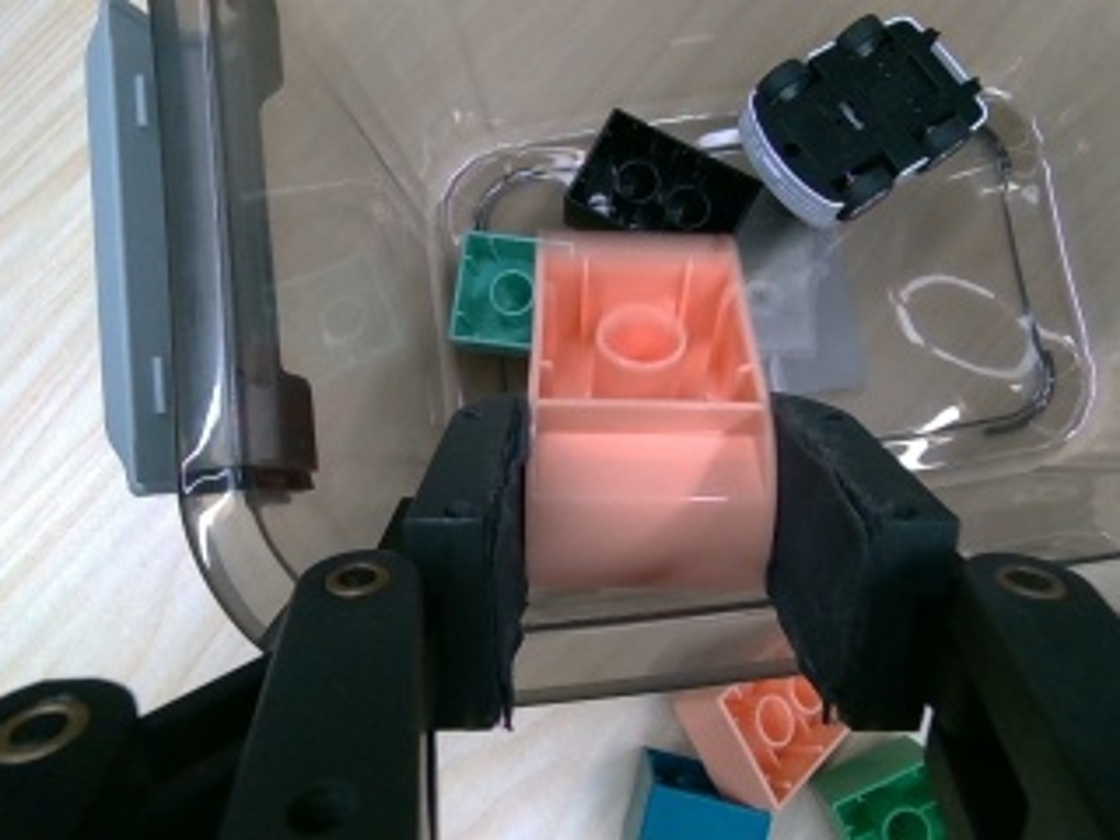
(1) In a Ken Burns effect going from the green brick seen at x=495, y=288 to the toy car, does the view drift right or left?
Solution: Right
(2) From the camera's viewpoint, would 'go left of the toy car' be a good hint for finding the green brick seen at x=495, y=288?
Solution: Yes
(3) If a printer prints this photo starting from its bottom edge, which of the toy car or the green brick seen at x=495, y=288 gets printed first?
Solution: The green brick
